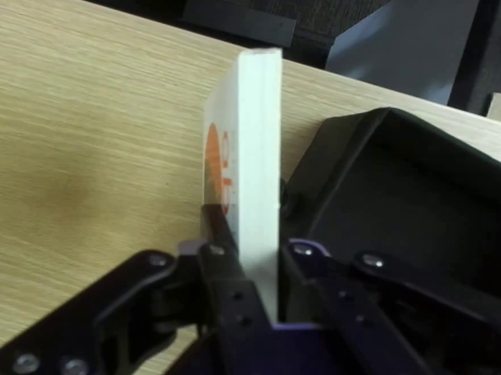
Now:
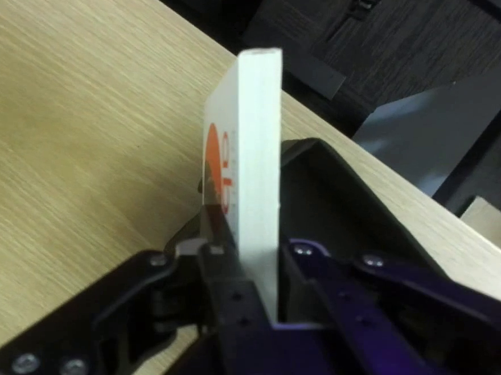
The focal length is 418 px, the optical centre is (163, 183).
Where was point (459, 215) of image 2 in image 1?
[485, 115]
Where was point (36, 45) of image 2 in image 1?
[7, 115]
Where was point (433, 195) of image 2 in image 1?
[447, 103]
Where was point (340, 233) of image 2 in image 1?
[420, 194]
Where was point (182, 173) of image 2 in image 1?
hidden
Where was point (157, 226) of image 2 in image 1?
hidden
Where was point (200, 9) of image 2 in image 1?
[129, 4]
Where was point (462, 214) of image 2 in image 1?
[486, 113]
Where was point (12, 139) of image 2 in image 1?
[22, 231]
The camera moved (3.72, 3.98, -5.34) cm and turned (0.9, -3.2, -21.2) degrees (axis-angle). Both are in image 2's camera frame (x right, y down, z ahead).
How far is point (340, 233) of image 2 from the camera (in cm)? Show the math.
Same point in image 1: (420, 194)
Lens distortion: small
Corrected for the turn = (420, 194) rotated by (-0.9, 3.2, 21.2) degrees = (430, 301)
Parallax in x = 430 - 340 = 90 px
Pixels from centre = 430 - 163 = 267 px
Depth = (focal length · move right - pixels from centre · move ahead) / parallax = (418 · 3.72 - 267 · (-5.34)) / 90 = (1554.96 - (-1425.78)) / 90 = 2980.74 / 90 = 33.1 cm
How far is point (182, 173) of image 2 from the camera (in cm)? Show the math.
Same point in image 1: hidden, so can't triangulate
Estimated depth ≈ 33.9 cm
